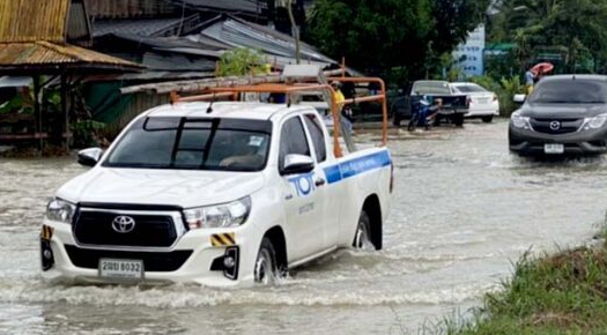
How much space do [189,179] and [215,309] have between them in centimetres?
125

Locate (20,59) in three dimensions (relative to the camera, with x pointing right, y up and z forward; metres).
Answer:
(-6.27, 2.39, 31.94)

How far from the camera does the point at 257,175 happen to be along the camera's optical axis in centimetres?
1190

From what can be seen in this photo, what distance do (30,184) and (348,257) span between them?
1226 cm

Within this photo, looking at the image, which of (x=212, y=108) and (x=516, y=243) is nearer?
(x=212, y=108)

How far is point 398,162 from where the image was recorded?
2894 centimetres

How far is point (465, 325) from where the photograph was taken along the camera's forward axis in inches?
369

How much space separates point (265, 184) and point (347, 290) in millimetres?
1156

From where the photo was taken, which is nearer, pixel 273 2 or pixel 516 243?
pixel 516 243

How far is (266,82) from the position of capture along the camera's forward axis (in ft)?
48.1

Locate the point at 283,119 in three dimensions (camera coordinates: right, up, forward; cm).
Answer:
(-17, 42, 1276)

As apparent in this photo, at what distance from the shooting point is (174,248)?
36.7ft

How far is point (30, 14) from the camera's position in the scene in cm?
3522

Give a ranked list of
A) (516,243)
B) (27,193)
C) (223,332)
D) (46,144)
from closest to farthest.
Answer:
(223,332) < (516,243) < (27,193) < (46,144)

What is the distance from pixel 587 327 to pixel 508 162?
1884 centimetres

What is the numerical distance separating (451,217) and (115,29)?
91.0 feet

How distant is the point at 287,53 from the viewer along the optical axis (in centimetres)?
4286

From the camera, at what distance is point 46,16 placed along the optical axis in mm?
35006

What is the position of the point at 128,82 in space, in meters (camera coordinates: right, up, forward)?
(-4.65, 2.26, 38.48)

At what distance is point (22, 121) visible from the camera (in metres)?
34.6

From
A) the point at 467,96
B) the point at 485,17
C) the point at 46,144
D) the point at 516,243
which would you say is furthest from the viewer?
the point at 485,17

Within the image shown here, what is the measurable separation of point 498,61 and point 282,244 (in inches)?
2198
